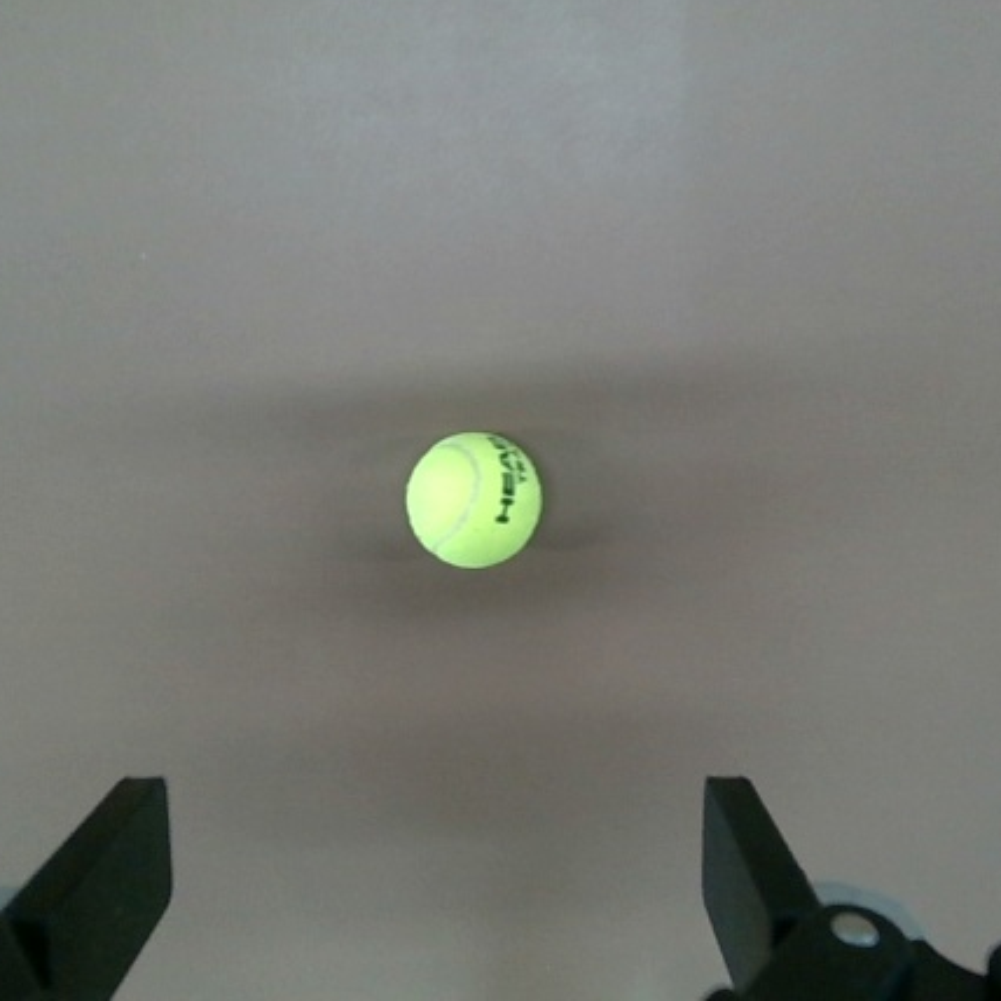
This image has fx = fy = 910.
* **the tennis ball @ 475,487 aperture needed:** 0.07 m
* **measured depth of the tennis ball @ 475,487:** 0.42 m
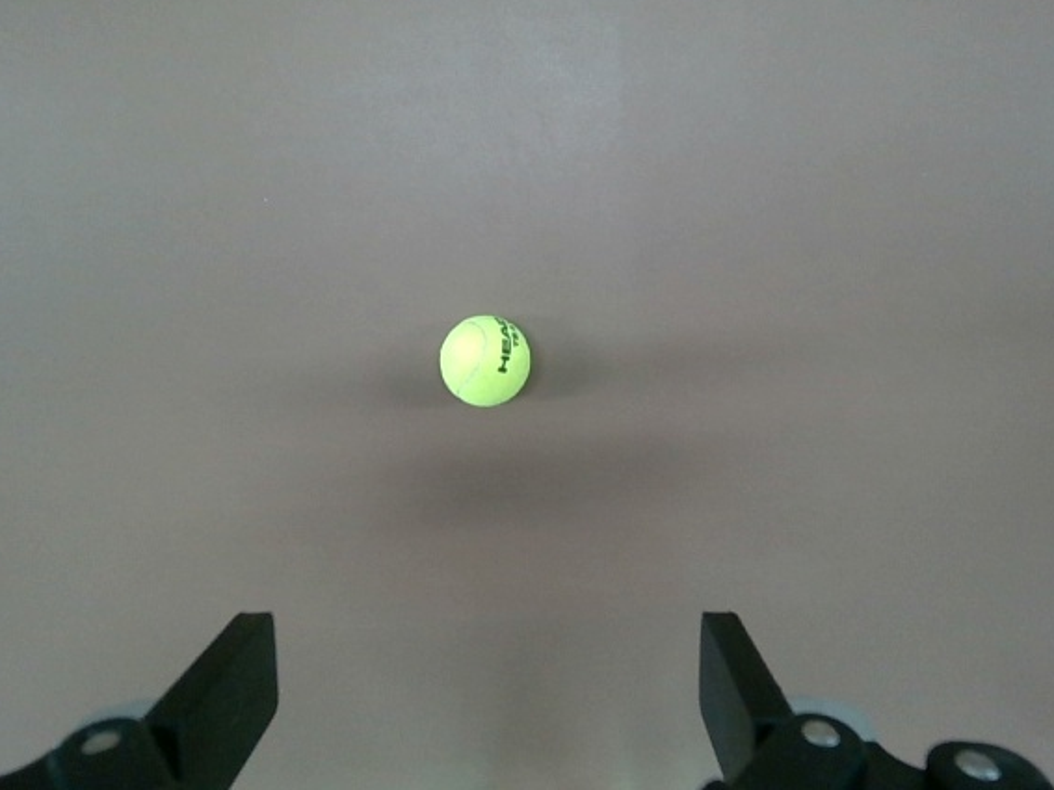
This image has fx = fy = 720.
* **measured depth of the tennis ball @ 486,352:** 0.50 m
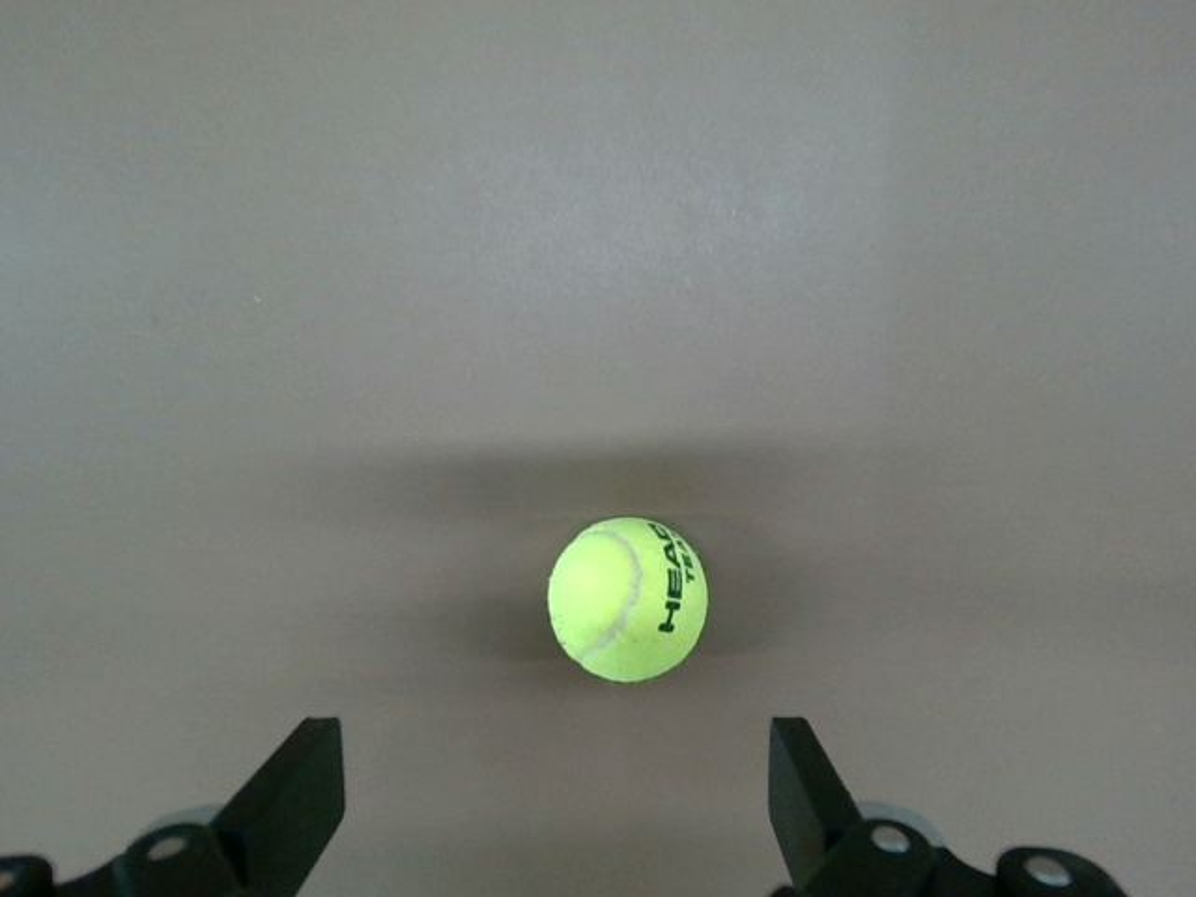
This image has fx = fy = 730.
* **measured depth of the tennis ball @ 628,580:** 0.28 m
